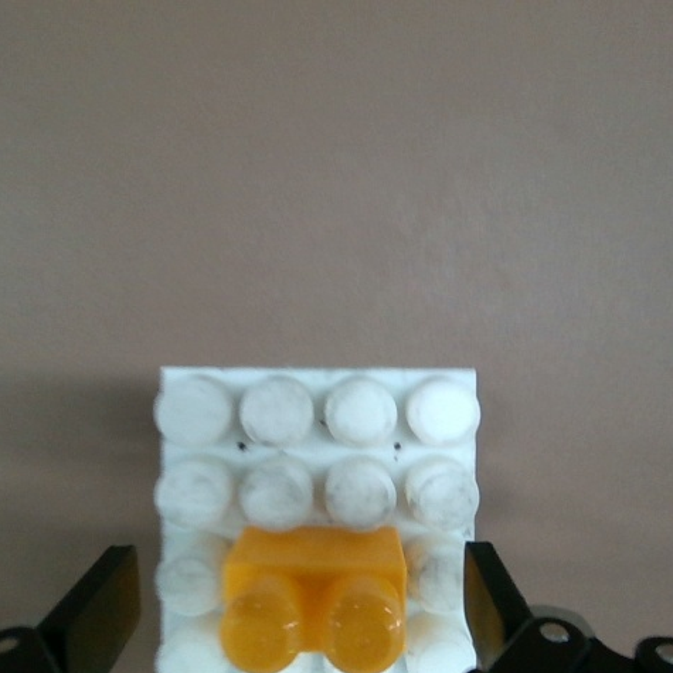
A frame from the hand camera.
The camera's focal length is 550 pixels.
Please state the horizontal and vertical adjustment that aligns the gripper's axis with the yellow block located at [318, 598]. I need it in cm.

0.4 centimetres to the right, 1.9 centimetres down

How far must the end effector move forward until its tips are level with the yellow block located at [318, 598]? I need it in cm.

about 0.9 centimetres

